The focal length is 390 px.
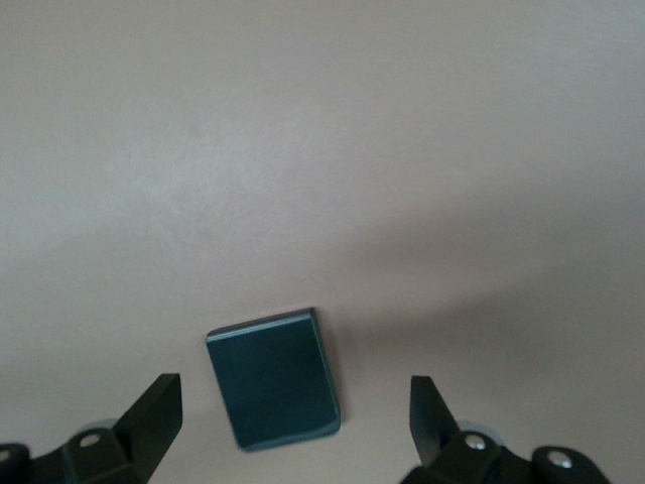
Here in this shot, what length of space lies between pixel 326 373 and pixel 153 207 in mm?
158

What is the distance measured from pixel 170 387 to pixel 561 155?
248mm

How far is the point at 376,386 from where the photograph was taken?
0.856 feet

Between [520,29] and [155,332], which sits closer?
[520,29]

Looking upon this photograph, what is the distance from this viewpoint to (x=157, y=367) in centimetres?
27.0

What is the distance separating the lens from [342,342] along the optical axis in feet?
0.85

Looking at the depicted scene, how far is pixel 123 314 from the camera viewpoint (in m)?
0.27

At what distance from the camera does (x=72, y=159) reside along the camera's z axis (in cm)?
26.1

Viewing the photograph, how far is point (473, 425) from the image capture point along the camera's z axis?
0.26 meters

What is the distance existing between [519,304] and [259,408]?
7.14 inches

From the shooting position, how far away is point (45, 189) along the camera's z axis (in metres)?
0.26

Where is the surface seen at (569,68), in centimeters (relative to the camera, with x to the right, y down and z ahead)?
(14.8, -10.6, 23.3)

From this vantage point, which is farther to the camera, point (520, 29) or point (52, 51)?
point (52, 51)

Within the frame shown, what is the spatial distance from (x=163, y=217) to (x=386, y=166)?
15.1 cm

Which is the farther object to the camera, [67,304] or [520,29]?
[67,304]

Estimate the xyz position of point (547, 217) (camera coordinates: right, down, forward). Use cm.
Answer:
(13.9, -1.6, 24.3)

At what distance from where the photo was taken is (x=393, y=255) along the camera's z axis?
0.25 m

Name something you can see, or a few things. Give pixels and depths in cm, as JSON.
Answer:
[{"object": "phone", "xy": [272, 378], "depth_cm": 25.1}]
